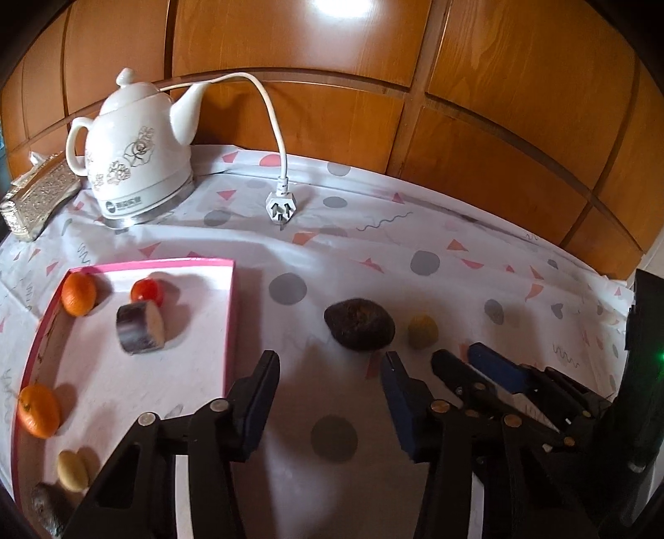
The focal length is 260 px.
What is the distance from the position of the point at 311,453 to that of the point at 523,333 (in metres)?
0.25

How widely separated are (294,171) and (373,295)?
210mm

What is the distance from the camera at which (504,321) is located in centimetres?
22.8

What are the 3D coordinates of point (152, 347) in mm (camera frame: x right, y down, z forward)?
(-114, 38, 133)

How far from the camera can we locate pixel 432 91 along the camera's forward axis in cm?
23.7

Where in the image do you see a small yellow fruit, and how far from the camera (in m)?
(423, 331), 0.181 m

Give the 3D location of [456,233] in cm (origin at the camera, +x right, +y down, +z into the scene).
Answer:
(16.9, -7.5, 30.6)

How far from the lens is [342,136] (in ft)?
1.01

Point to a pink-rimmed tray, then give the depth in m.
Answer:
[230,307], 0.149 m

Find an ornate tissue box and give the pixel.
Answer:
(38, 198)

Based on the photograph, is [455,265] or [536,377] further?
[455,265]

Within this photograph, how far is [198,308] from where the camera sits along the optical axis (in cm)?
17.6

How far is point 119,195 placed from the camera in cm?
20.3

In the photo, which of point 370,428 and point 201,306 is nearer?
point 370,428

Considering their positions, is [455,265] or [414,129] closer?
[455,265]

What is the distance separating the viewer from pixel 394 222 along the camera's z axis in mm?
292

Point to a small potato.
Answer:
(71, 470)

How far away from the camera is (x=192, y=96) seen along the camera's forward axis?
194mm

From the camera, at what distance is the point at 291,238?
0.789 feet

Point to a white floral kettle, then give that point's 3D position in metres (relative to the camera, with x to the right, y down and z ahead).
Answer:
[138,159], at (-0.205, -0.140, 0.189)

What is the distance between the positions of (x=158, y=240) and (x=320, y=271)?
0.546 ft

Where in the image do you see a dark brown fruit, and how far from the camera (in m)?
[359, 326], 0.164 m

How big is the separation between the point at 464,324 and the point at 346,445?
6.09 inches
